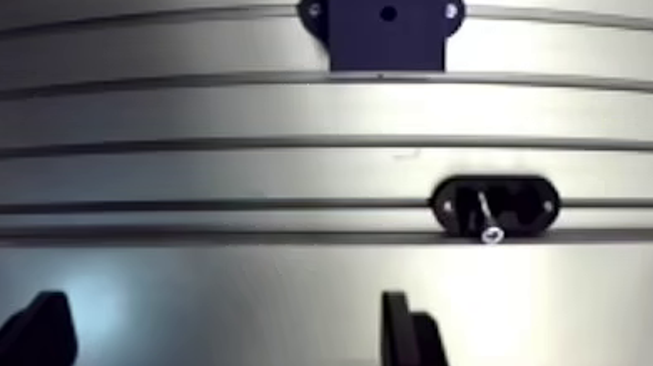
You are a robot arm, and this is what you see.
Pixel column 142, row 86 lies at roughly 47.9 centimeters from the camera.
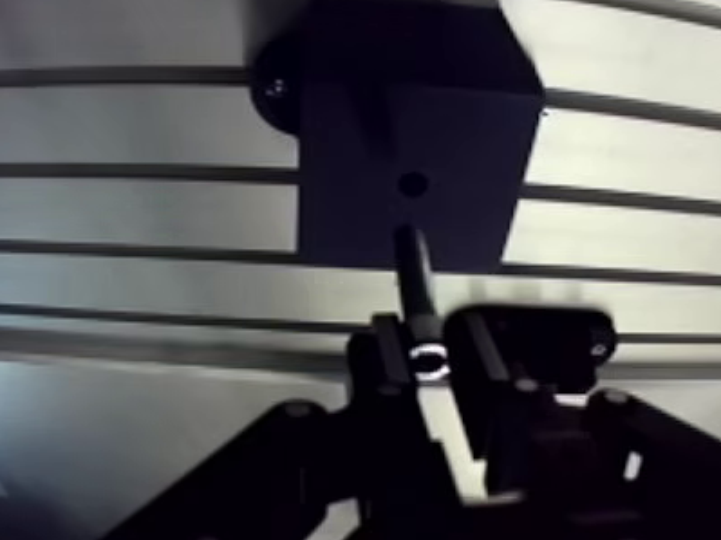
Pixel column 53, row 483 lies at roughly 48.3 centimeters from the camera.
